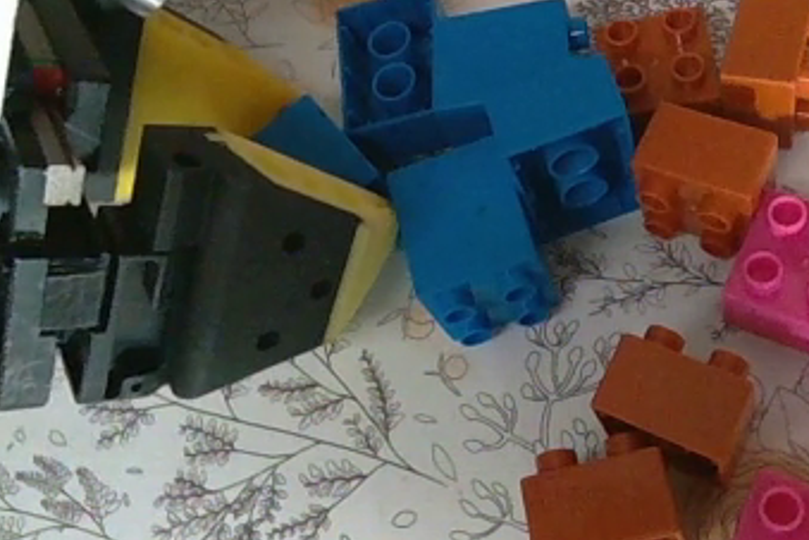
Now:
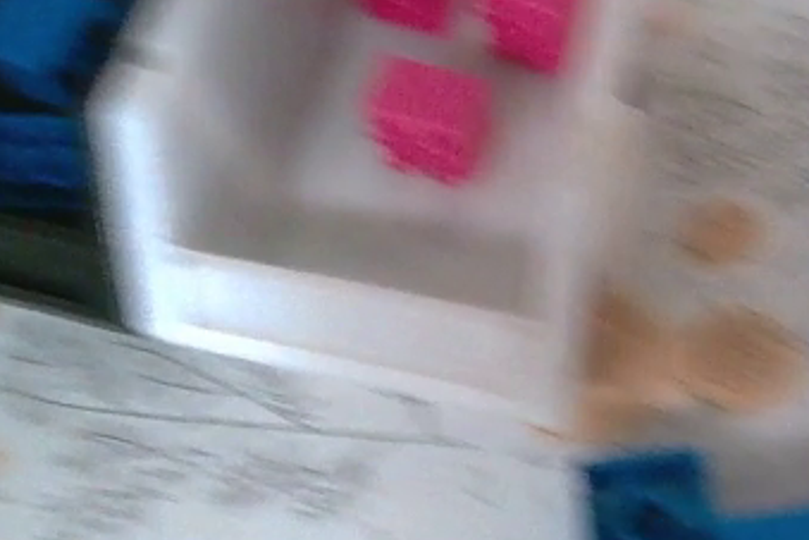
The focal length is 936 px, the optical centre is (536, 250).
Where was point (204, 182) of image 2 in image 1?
out of view
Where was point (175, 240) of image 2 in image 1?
out of view
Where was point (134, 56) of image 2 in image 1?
out of view
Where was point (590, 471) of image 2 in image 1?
[349, 12]
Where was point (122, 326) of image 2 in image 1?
out of view
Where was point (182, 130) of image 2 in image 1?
out of view
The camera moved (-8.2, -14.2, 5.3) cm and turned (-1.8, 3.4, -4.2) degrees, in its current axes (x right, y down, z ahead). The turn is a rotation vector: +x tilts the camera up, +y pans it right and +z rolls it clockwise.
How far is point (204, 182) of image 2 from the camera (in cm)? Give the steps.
In image 1: out of view, so can't triangulate
Estimated depth ≈ 25.0 cm
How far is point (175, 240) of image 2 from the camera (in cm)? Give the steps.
In image 1: out of view, so can't triangulate
Estimated depth ≈ 24.1 cm
